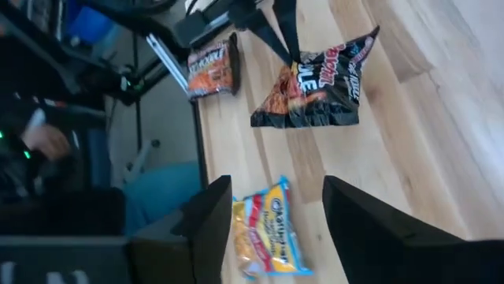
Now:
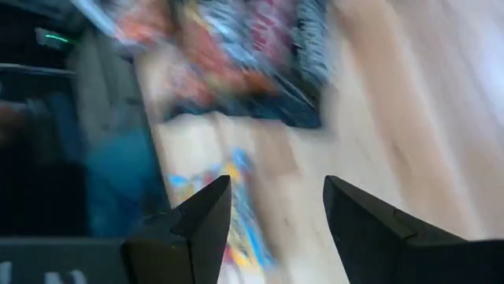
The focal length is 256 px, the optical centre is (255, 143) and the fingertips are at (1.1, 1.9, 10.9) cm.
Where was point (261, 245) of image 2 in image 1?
[298, 255]
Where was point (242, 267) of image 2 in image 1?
[281, 272]
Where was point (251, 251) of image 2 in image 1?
[291, 258]
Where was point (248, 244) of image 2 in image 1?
[289, 252]
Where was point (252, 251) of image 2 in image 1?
[292, 258]
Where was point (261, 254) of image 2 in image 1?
[299, 261]
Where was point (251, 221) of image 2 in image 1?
[293, 234]
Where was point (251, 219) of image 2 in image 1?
[293, 232]
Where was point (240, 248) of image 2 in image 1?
[281, 255]
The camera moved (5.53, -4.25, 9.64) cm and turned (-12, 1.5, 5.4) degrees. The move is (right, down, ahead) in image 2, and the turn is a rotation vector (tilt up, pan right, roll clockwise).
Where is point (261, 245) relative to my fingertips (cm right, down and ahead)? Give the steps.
Same point in image 1: (298, 255)
Lens distortion: small
Corrected for the turn = (298, 255) rotated by (12, -1.5, -5.4) degrees = (296, 192)
Disparity in y = 192 - 245 = -53 px
Pixels from centre = 192 - 143 = 49 px
Depth = (focal length × move down - pixels from centre × move ahead) / disparity = (256 × (-4.25) - 49 × 9.64) / (-53) = (-1088 - 472.36) / (-53) = -1560.36 / (-53) = 29.4 cm
Right of the camera = (x - centre x) × depth / focal length = (261 - 255) × 29.4 / 256 = 0.7 cm
Down from the camera = (y - centre y) × depth / focal length = (245 - 143) × 29.4 / 256 = 11.7 cm
From the fingertips = (right, down, depth) - fingertips = (0.7, 11.7, 29.4) - (1.1, 1.9, 10.9) = (-0.4, 9.8, 18.5) cm
Would closing now pinch that exact spot? no
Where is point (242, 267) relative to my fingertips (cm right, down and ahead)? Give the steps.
Same point in image 1: (281, 272)
Lens distortion: small
Corrected for the turn = (281, 272) rotated by (12, -1.5, -5.4) degrees = (281, 208)
Disparity in y = 208 - 267 = -59 px
Pixels from centre = 208 - 143 = 65 px
Depth = (focal length × move down - pixels from centre × move ahead) / disparity = (256 × (-4.25) - 65 × 9.64) / (-59) = (-1088 - 626.6) / (-59) = -1714.6 / (-59) = 29.1 cm
Right of the camera = (x - centre x) × depth / focal length = (242 - 255) × 29.1 / 256 = -1.5 cm
Down from the camera = (y - centre y) × depth / focal length = (267 - 143) × 29.1 / 256 = 14.1 cm
From the fingertips = (right, down, depth) - fingertips = (-1.5, 14.1, 29.1) - (1.1, 1.9, 10.9) = (-2.6, 12.2, 18.2) cm
Would closing now pinch that exact spot? no
